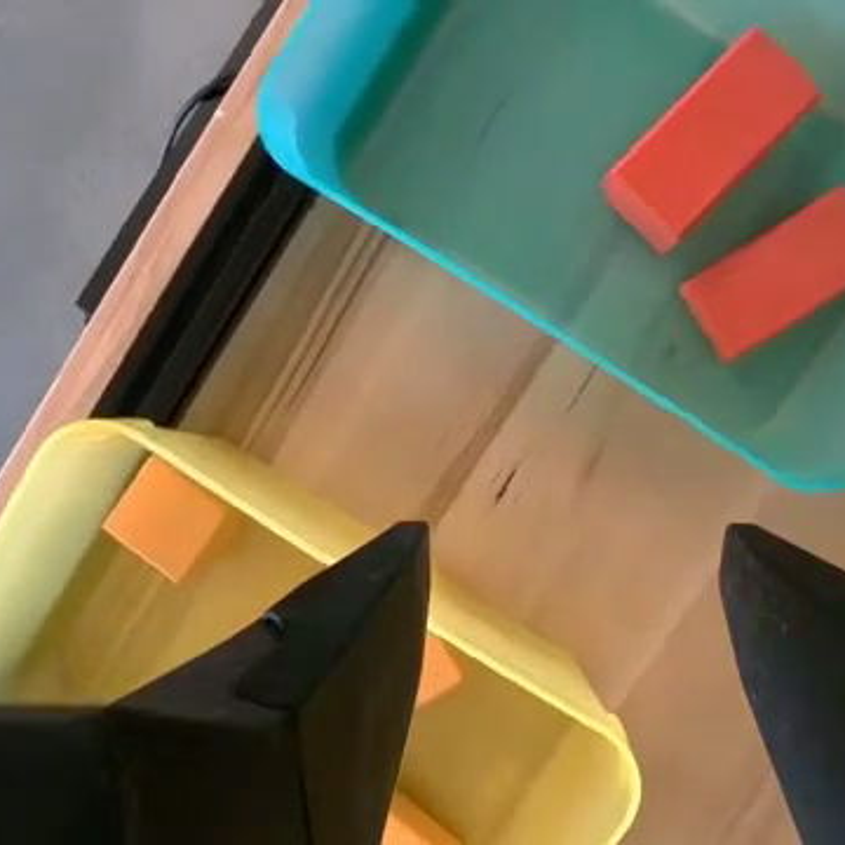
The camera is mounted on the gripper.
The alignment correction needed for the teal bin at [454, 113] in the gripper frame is 3.3 centimetres left and 6.8 centimetres up.
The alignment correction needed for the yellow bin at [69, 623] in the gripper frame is 16.9 centimetres left and 9.9 centimetres down.
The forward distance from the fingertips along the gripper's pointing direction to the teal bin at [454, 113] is 17.8 centimetres.
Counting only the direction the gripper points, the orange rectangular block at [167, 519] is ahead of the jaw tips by 11.3 centimetres.
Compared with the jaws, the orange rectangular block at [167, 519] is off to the left.
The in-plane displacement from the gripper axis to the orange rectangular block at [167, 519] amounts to 11.9 centimetres left and 5.1 centimetres down.
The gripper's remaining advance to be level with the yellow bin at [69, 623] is 12.9 centimetres.
